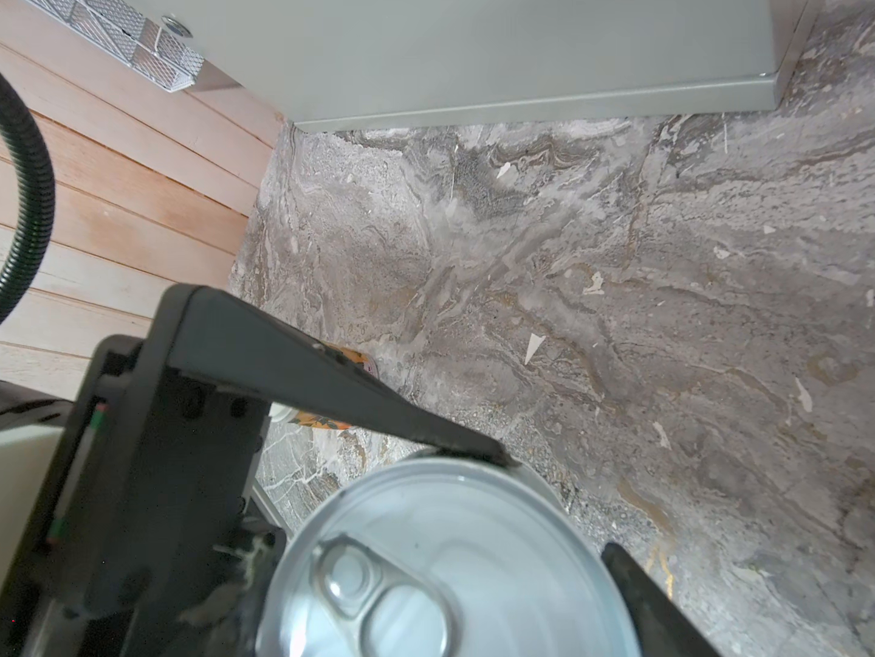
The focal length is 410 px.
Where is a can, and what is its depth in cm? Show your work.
Location: (445, 595)
Edges: (272, 582), (612, 582)
Size in pixels = 612 - 272 = 340 px
Physical size ≈ 6.7 cm
Depth = focal length · physical size / size in pixels = 410 · 6.7 / 340 = 8.1 cm
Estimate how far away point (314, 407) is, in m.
0.093
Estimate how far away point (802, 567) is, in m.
0.154
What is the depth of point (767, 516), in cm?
16.4
